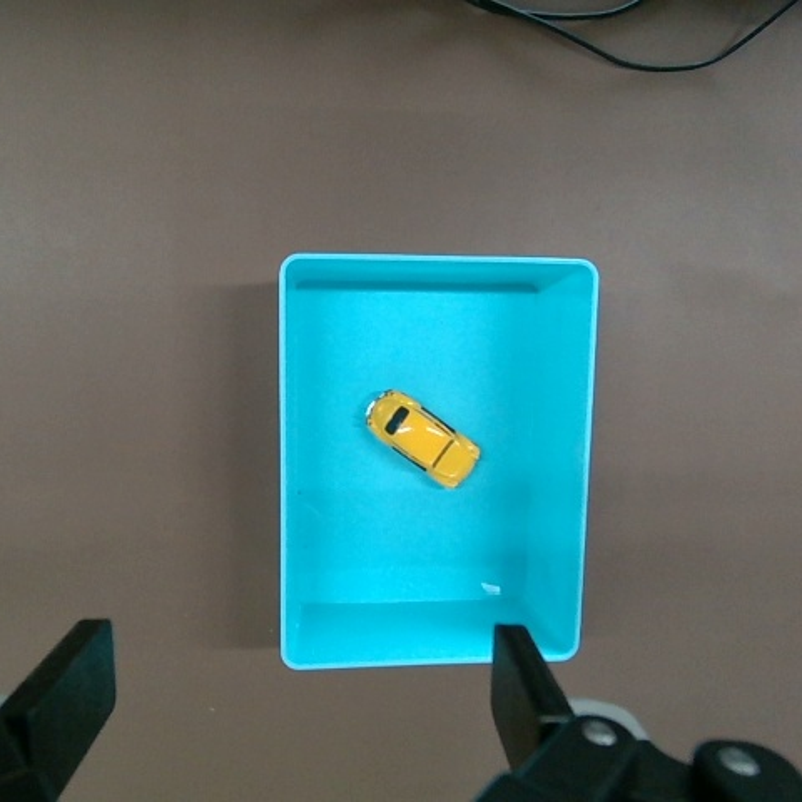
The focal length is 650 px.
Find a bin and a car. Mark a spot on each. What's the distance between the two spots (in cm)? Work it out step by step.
Bin: pixel (436, 263), depth ≈ 48.9 cm
Car: pixel (421, 441), depth ≈ 54.4 cm
Offset across the image ≈ 13.8 cm
Depth offset = 54.4 − 48.9 = 5.5 cm
Straight-line distance = √(offset across the image² + depth offset²) = √(13.8² + 5.5²) = 14.9 cm
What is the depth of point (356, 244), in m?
0.57
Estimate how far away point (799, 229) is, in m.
0.60
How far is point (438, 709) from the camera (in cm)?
61.9
